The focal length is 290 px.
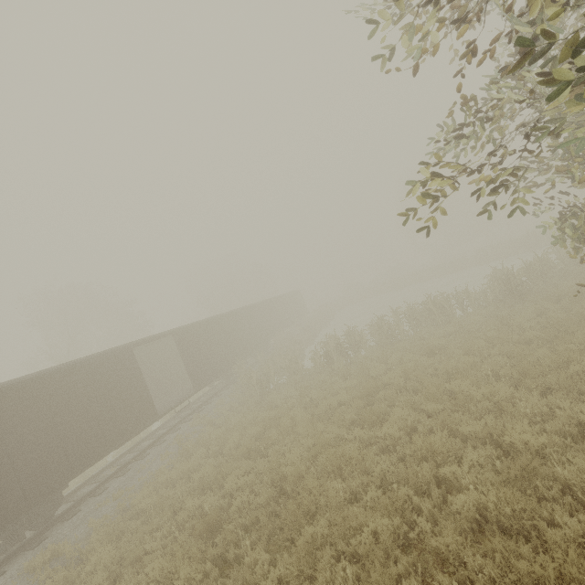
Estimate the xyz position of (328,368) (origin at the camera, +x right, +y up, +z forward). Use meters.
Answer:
(1.92, -4.06, 15.58)

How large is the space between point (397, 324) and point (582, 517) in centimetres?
1192

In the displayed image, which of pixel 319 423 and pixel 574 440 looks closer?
pixel 574 440

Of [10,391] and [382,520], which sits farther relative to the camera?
[10,391]

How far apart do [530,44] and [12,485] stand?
13828mm

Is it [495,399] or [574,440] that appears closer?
[574,440]

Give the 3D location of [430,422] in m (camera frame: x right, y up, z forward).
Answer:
(3.50, -3.29, 7.39)

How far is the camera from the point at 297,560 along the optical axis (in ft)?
16.8

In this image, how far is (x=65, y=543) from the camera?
786 cm

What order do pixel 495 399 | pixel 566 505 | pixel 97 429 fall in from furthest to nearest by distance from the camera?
pixel 97 429, pixel 495 399, pixel 566 505

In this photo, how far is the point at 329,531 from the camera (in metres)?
5.37

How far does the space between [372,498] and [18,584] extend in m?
9.33

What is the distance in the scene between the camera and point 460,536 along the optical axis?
4457 millimetres

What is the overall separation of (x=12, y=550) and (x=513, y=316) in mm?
18797

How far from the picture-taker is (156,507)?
8617 mm

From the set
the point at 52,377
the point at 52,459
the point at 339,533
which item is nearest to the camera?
the point at 339,533

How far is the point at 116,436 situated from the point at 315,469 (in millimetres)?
8564

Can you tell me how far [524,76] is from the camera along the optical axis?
3971 mm

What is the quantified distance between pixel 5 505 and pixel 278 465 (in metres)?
7.66

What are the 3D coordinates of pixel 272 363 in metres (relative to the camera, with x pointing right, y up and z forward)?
(-1.30, -4.69, 19.36)

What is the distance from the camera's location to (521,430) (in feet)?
18.9

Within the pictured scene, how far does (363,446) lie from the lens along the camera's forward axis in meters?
7.73
